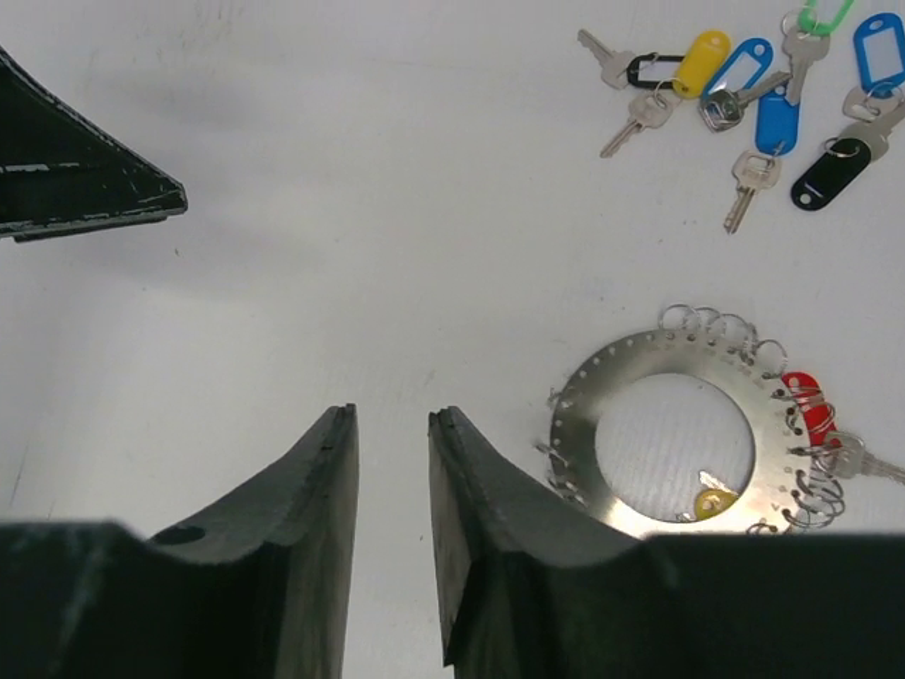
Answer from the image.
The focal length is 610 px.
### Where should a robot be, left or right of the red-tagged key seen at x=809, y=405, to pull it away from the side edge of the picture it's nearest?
left

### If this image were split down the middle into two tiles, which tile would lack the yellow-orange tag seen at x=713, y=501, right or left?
left

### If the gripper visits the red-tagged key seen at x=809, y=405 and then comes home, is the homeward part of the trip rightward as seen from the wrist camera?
no

